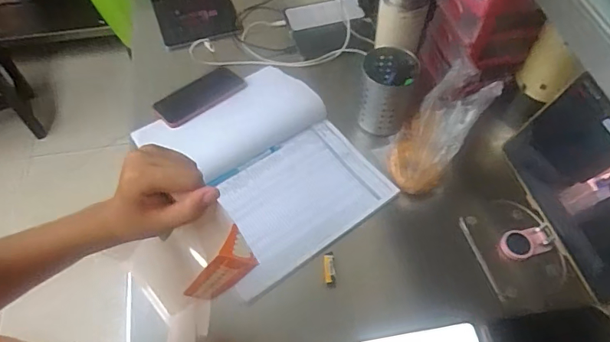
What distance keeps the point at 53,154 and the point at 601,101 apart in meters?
1.714

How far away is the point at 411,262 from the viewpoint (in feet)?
2.186

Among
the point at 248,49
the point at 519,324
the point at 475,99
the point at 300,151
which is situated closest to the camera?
the point at 519,324

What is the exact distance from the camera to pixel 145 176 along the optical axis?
350 mm

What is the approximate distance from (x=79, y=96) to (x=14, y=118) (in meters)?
0.253

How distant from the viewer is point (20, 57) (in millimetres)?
1749

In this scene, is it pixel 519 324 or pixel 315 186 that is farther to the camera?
pixel 315 186

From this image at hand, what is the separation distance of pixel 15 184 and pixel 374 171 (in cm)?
149.2

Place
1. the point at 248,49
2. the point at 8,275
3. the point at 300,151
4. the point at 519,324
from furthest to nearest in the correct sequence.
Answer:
the point at 248,49 > the point at 300,151 > the point at 519,324 > the point at 8,275

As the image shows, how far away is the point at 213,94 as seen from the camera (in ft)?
2.735

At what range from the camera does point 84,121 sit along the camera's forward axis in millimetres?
1752

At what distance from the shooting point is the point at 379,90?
0.718 m

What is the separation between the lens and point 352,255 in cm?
66.7

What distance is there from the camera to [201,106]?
815 millimetres

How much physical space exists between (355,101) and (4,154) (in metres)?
1.344

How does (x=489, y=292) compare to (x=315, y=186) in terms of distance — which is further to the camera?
(x=315, y=186)

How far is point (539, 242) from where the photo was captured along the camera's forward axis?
0.677m

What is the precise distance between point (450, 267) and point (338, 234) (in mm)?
171

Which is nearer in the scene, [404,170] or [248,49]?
[404,170]

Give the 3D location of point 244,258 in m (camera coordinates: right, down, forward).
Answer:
(-0.051, 0.074, 0.379)

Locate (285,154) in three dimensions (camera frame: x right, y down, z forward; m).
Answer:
(-0.033, -0.027, 0.767)

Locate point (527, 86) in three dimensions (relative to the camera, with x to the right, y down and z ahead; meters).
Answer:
(0.390, -0.149, 0.792)

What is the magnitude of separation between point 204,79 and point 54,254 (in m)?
0.539
